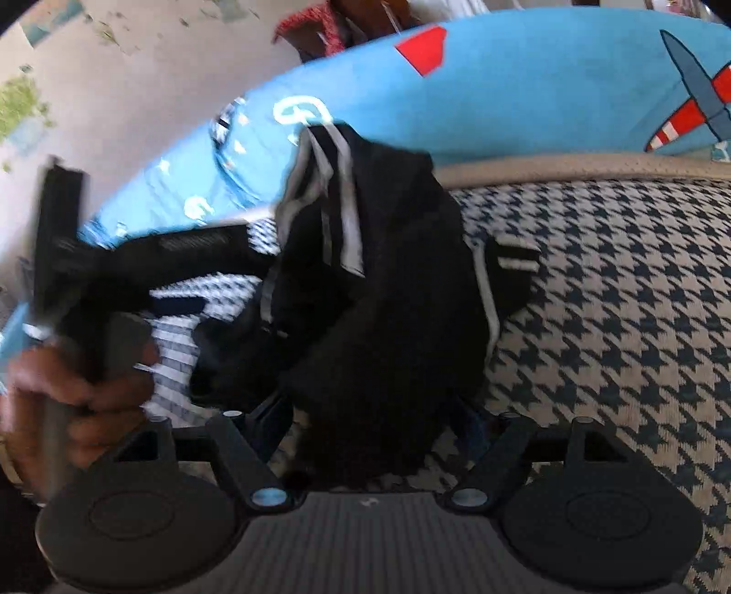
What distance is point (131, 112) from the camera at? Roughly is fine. Along the camera's viewing axis, point (131, 112) is 101 cm out.
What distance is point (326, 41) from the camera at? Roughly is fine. Along the camera's viewing axis, point (326, 41) is 119 cm out.
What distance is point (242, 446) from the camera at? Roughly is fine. Along the camera's viewing axis, point (242, 446) is 7 cm out.
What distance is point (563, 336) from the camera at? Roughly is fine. Along the camera's viewing axis, point (563, 336) is 17 cm out.
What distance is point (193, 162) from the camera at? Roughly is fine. Along the camera's viewing axis, point (193, 162) is 48 cm out.
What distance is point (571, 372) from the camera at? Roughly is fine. Along the camera's viewing axis, point (571, 372) is 16 cm out.
